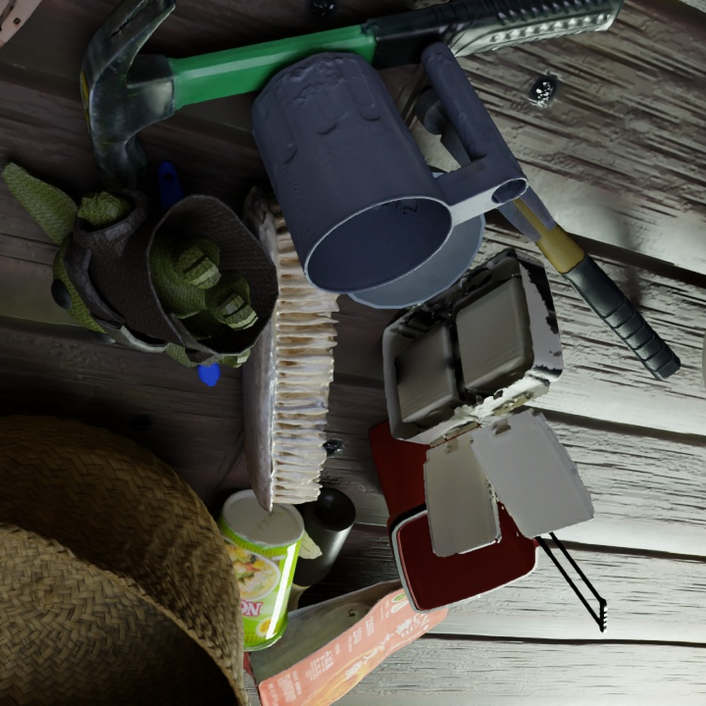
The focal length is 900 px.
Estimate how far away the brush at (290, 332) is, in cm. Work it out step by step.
Opposite edges: (272, 197), (268, 509)
True span across the line of sight ≈ 21.7 cm
Span in pixels = √((272 − 268)² + (509 − 197)²) = 312 px
Distance from the camera = focal length × true span ÷ span in pixels = 900 × 21.7 ÷ 312 = 62.6 cm
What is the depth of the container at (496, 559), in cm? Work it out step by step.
Opposite edges: (373, 462), (606, 624)
True span across the line of sight ≈ 22.7 cm
Span in pixels = √((606 − 373)² + (624 − 462)²) = 284 px
Distance from the camera = focal length × true span ÷ span in pixels = 900 × 22.7 ÷ 284 = 71.9 cm
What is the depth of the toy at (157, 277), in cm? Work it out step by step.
Opposite edges: (5, 168), (246, 359)
True span across the line of sight ≈ 17.9 cm
Span in pixels = √((246 − 5)² + (359 − 168)²) = 308 px
Distance from the camera = focal length × true span ÷ span in pixels = 900 × 17.9 ÷ 308 = 52.3 cm
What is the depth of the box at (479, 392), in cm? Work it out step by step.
Opposite edges: (479, 265), (529, 539)
True span across the line of sight ≈ 18.9 cm
Span in pixels = √((529 − 479)² + (539 − 265)²) = 279 px
Distance from the camera = focal length × true span ÷ span in pixels = 900 × 18.9 ÷ 279 = 61.0 cm
